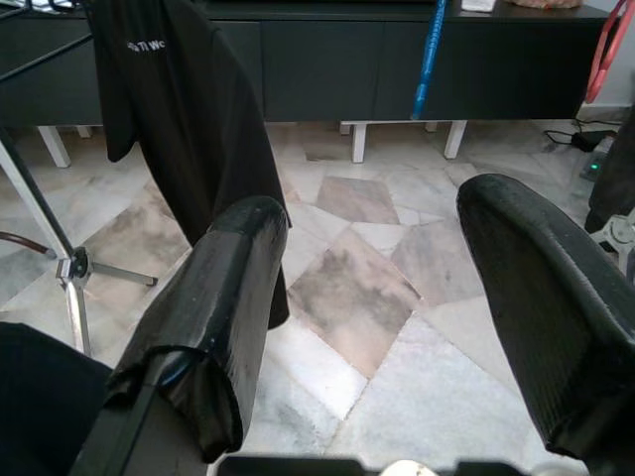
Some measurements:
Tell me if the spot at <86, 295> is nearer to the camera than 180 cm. Yes.
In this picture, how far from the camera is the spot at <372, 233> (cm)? 126.7 cm.
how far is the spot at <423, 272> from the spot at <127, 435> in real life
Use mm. 1126 mm.
